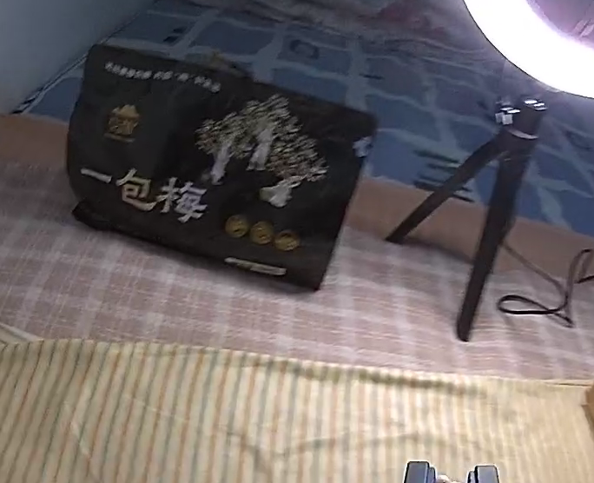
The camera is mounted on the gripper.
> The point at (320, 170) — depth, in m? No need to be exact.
It's roughly 0.39 meters from the lens.
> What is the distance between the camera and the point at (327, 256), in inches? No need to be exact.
The point at (327, 256) sits about 16 inches away.
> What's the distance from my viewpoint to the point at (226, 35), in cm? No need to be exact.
The camera is 92 centimeters from the point at (226, 35).
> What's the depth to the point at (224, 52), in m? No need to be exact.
It's 0.85 meters away.
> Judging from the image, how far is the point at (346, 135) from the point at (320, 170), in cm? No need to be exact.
That's roughly 3 centimeters.
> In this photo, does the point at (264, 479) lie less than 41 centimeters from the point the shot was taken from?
yes
